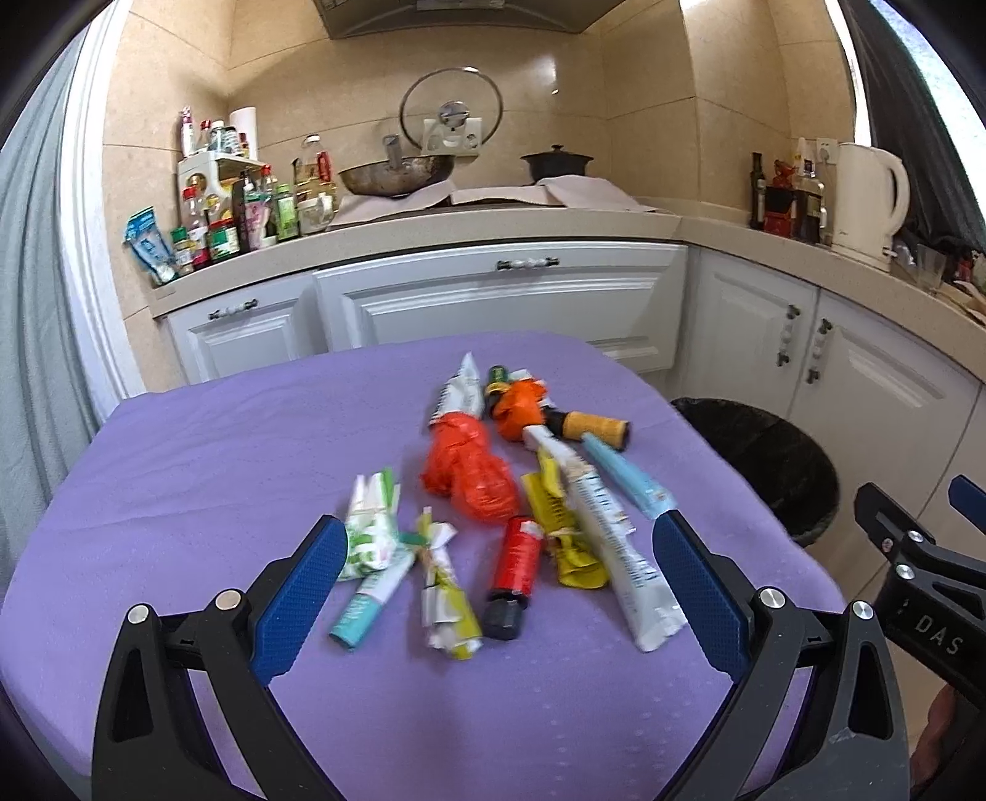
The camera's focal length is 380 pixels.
Planning a pinch grasp: is the orange-red plastic bag seen at <463, 471> narrower than the 88 millimeters finger gap? Answer in JSON.
Answer: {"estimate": true}
Which one is more distant from the lens: the light blue tube seen at <648, 496> or the black cap seen at <505, 613>? Answer in JSON.
Answer: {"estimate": "light blue tube"}
